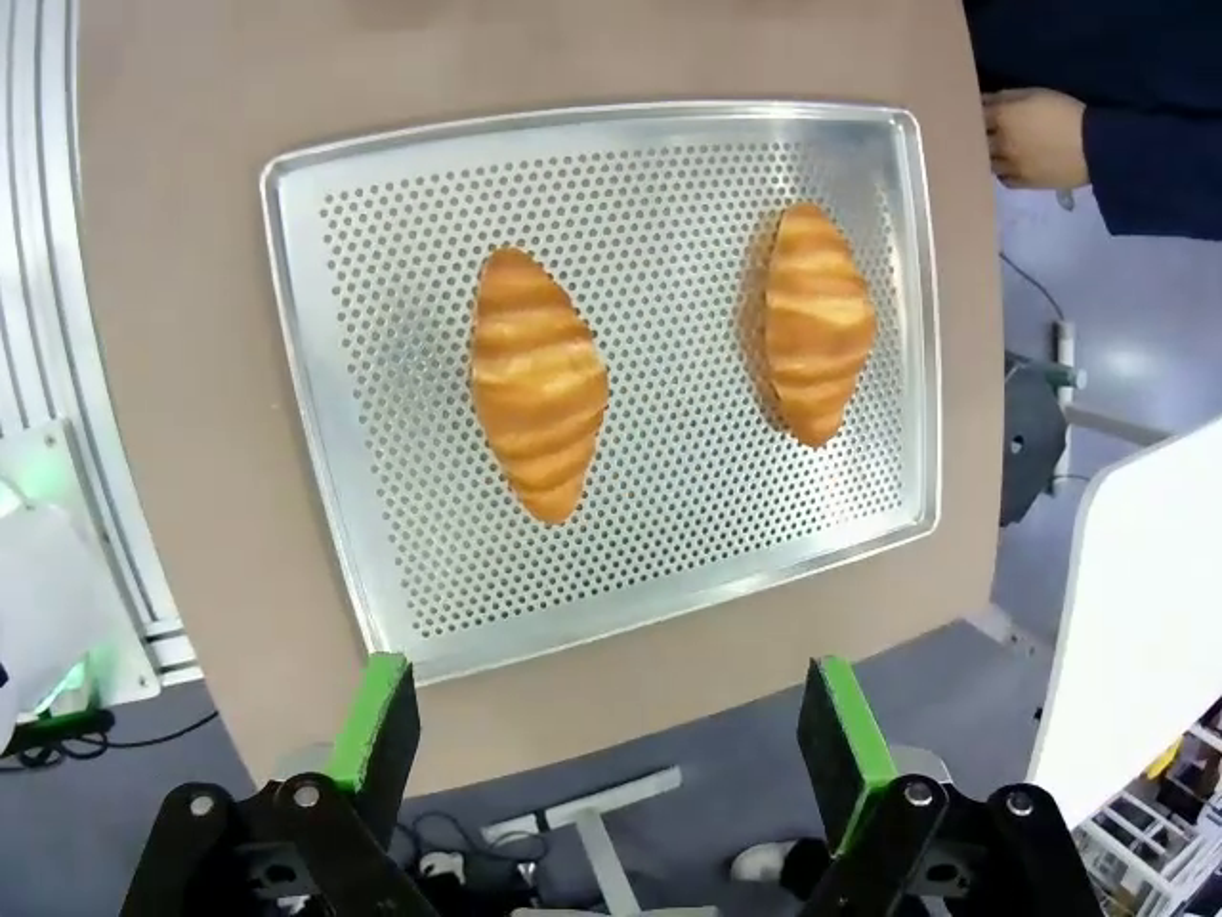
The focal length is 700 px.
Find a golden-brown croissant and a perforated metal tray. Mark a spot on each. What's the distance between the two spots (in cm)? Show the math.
Golden-brown croissant: pixel (537, 367), depth ≈ 33.3 cm
Perforated metal tray: pixel (646, 205), depth ≈ 37.3 cm
Gap in the image plane ≈ 11.4 cm
Depth gap = 37.3 - 33.3 = 4.0 cm
Distance = √(gap in the image plane² + depth gap²) = √(11.4² + 4.0²) = 12.1 cm
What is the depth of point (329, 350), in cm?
34.3
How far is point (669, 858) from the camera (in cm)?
167.9
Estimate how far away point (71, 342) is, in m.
0.404
